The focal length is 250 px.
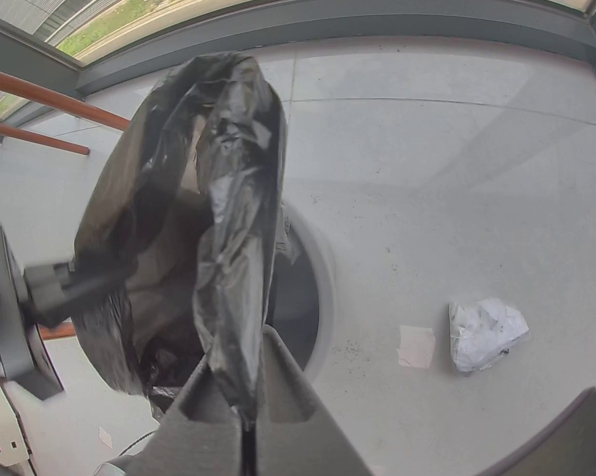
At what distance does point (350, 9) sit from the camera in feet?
1.08

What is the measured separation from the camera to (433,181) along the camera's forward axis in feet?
1.20

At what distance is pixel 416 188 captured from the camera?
37.3 centimetres

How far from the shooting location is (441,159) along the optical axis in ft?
1.19

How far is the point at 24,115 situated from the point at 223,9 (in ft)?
4.22

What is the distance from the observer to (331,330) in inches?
16.10

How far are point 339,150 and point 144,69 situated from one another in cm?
56.1

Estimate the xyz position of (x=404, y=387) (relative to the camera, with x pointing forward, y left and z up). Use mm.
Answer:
(379, -180, -247)

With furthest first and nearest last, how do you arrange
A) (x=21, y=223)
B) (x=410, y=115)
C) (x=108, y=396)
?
(x=21, y=223)
(x=108, y=396)
(x=410, y=115)

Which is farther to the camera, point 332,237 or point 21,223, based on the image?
point 21,223

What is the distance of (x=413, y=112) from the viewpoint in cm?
36.7

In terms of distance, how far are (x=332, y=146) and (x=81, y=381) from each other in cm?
104.0

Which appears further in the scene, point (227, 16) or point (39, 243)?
point (39, 243)

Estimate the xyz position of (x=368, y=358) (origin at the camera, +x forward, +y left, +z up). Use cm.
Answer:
(39.5, -11.7, -19.6)

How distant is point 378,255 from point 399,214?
0.07m

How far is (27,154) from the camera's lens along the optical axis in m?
0.74

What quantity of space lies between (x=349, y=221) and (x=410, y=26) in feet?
1.19

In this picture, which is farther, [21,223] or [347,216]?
[21,223]

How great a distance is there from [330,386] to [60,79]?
111.3 cm

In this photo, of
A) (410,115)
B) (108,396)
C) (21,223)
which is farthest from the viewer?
(21,223)

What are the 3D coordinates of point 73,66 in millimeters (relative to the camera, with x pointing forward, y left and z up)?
(494, 737, 560)

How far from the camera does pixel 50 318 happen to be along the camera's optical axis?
8.9 cm

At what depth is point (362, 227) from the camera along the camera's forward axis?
395mm
